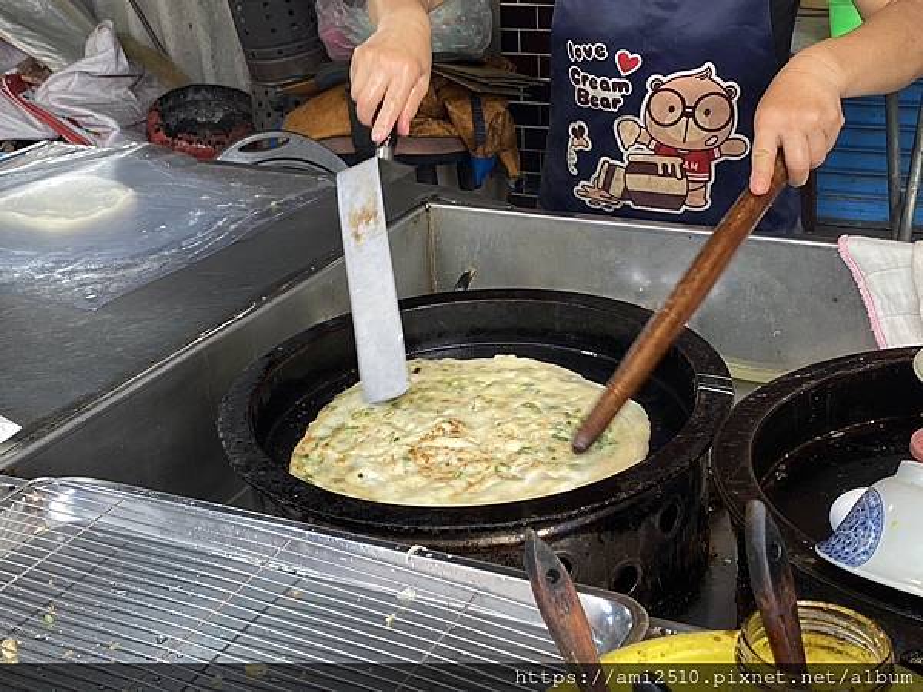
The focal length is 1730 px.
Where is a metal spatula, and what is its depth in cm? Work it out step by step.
Pixel: (371, 280)
Edges: (359, 166), (383, 400)
Size in the image = √((383 − 359)² + (400 − 166)²) = 235 px
Physical size ≈ 20.4 cm
Distance from the camera = focal length × physical size ÷ size in the image = 1730 × 20.4 ÷ 235 = 150.2 cm
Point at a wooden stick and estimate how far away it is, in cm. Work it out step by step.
Pixel: (677, 308)
Edges: (576, 449), (782, 160)
Size in the image = √((782 − 576)² + (449 − 160)²) = 355 px
Physical size ≈ 26.9 cm
Distance from the camera = focal length × physical size ÷ size in the image = 1730 × 26.9 ÷ 355 = 131.1 cm
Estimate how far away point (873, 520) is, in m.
1.228
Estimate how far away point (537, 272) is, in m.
1.880
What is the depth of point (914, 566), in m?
1.193
